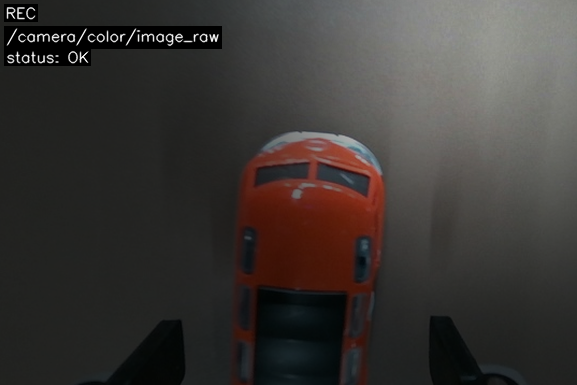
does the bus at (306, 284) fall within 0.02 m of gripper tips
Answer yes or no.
No.

